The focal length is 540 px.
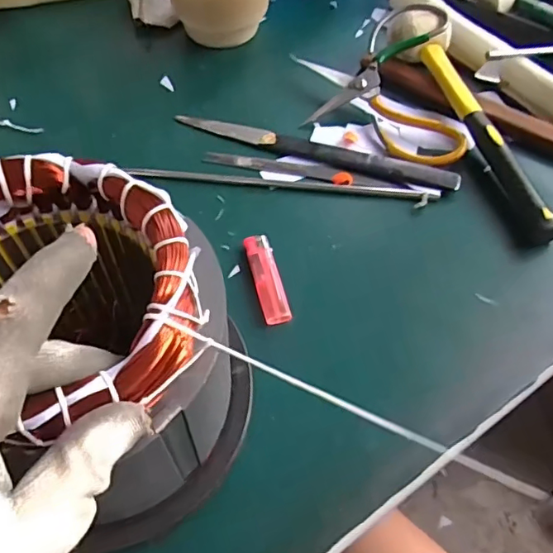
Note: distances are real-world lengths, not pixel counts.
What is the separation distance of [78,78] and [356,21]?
1.055ft

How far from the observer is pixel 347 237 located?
1.503 ft

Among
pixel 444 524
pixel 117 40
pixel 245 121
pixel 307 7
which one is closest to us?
pixel 245 121

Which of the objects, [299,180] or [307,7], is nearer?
[299,180]

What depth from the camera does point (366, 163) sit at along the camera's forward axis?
1.624 feet

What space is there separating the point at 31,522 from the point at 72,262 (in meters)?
0.08

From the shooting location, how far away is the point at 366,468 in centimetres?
35.3

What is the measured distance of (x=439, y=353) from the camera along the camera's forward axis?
41.0 centimetres

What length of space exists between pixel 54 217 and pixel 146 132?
268mm

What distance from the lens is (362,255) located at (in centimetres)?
44.9

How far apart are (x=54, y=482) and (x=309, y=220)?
0.33m

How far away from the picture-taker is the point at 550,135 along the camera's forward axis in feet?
1.75

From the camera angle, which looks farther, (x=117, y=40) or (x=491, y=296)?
(x=117, y=40)

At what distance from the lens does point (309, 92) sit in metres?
0.57

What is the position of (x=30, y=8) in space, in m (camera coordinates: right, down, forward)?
(-0.282, -0.306, 0.618)

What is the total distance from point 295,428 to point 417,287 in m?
0.16

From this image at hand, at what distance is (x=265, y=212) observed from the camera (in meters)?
0.47

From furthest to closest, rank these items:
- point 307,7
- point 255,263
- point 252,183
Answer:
point 307,7 → point 252,183 → point 255,263

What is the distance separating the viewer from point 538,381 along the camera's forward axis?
15.51 inches

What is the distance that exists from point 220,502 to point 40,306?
8.34 inches

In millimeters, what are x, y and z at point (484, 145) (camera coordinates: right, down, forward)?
(191, -120, 502)

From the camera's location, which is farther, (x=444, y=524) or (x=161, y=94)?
(x=444, y=524)

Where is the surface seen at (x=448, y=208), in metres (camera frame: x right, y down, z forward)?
(0.152, -0.060, 0.485)
